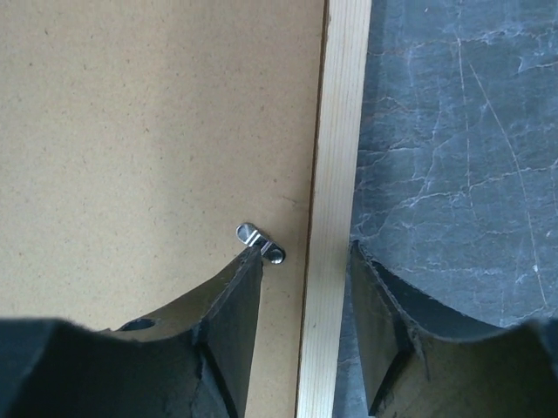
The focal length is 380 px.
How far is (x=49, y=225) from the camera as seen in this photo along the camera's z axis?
0.528 feet

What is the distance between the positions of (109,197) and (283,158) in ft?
0.24

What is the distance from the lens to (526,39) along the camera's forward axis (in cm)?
14.3

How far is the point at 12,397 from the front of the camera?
0.03 metres

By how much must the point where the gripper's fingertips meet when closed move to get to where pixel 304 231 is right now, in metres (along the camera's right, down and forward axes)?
(0.000, -0.008, 0.010)

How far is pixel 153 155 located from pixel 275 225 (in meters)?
0.06

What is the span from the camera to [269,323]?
0.17 metres

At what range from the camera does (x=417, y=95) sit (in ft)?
0.49

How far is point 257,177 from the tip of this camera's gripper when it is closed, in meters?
0.04

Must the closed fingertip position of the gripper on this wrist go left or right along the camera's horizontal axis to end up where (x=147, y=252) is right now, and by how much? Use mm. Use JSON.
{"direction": "left", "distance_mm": 65}

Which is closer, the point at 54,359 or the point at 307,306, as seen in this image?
the point at 54,359

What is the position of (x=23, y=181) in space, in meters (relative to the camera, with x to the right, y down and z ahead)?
(-0.102, -0.011, 0.159)

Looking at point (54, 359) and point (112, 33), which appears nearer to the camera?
point (54, 359)

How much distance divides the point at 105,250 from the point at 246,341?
3.31 inches

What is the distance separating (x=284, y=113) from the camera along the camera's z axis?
5.97 inches

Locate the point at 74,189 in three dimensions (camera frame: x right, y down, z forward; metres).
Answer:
(-0.082, -0.008, 0.159)

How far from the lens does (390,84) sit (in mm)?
149

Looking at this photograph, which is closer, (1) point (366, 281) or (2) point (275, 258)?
(1) point (366, 281)

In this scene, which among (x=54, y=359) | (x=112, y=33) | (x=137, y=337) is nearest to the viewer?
(x=54, y=359)

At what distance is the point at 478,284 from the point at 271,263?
0.09 metres

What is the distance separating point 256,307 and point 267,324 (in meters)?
0.04

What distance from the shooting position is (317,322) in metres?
0.16

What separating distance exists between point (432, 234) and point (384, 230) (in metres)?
0.02

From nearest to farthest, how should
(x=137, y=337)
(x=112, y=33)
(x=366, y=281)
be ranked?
(x=137, y=337)
(x=366, y=281)
(x=112, y=33)

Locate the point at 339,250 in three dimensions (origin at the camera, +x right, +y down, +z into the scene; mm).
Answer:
(26, 17, 155)

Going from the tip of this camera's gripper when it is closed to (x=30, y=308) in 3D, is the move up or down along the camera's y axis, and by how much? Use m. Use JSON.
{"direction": "down", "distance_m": 0.025}

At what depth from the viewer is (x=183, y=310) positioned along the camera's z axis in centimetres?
8.4
